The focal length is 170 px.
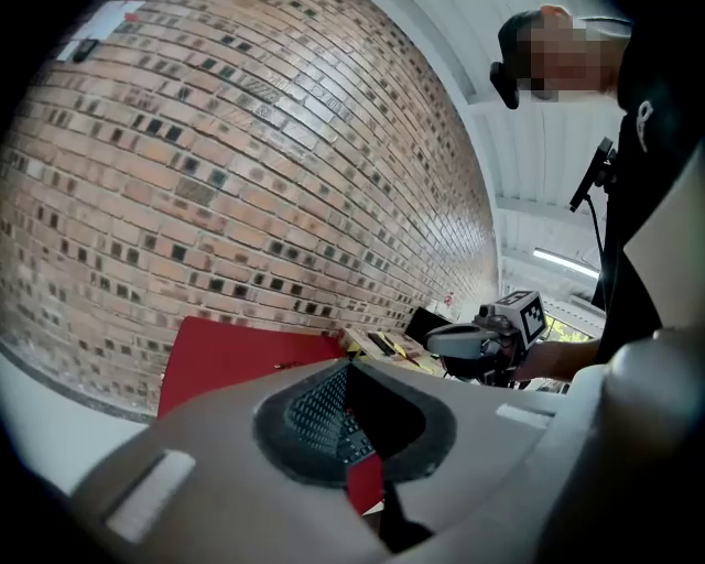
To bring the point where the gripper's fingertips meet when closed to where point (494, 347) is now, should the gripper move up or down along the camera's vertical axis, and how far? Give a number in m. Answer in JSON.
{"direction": "down", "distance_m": 0.050}

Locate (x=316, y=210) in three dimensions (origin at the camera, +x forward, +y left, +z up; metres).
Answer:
(0.556, 0.131, 0.243)

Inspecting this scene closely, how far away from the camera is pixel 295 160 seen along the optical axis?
45.1 cm

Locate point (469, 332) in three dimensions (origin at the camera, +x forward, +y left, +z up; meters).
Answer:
(0.241, -0.197, -0.089)

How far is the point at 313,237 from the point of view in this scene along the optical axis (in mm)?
583

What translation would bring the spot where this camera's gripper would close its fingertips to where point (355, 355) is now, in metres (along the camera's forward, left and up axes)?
(0.584, 0.002, -0.282)

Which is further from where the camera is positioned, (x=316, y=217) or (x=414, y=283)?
(x=414, y=283)

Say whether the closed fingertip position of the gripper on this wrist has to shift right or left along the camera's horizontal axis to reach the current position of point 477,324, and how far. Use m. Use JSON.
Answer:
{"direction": "right", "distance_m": 0.217}

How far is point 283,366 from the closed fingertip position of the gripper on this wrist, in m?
0.465

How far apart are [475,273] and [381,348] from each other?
198.4 centimetres

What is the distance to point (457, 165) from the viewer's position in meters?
0.970

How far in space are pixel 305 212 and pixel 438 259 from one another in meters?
1.051

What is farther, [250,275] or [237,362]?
[250,275]

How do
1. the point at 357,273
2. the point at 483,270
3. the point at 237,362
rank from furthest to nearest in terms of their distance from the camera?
the point at 483,270, the point at 357,273, the point at 237,362

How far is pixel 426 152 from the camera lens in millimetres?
754

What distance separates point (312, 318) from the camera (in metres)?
0.702

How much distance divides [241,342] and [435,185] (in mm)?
1244

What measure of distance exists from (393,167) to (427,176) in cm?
29.6

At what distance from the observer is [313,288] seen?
65.4 cm

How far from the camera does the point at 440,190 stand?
928mm

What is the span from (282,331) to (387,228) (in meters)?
0.660

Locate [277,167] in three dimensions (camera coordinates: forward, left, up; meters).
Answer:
(0.431, 0.238, 0.347)

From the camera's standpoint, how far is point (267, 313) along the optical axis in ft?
1.889

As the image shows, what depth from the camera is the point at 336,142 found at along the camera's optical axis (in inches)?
19.56

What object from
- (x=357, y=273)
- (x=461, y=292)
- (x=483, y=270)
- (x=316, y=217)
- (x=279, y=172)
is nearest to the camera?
(x=279, y=172)

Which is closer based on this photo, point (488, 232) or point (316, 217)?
point (316, 217)

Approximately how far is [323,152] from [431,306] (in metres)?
1.189
